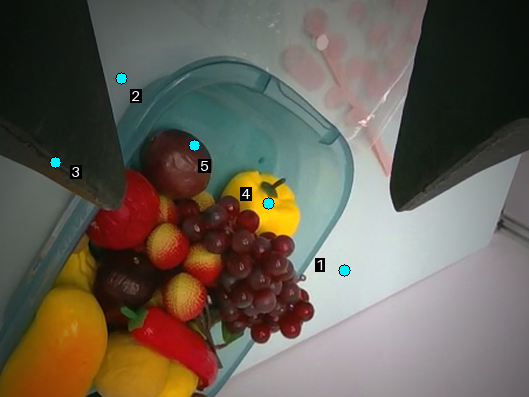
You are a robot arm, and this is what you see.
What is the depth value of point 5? ~39.1 centimeters
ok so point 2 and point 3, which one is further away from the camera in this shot point 2
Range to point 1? ~73.7 centimeters
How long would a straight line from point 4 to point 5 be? ~10.6 centimeters
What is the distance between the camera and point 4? ~45.6 centimeters
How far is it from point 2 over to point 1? ~49.4 centimeters
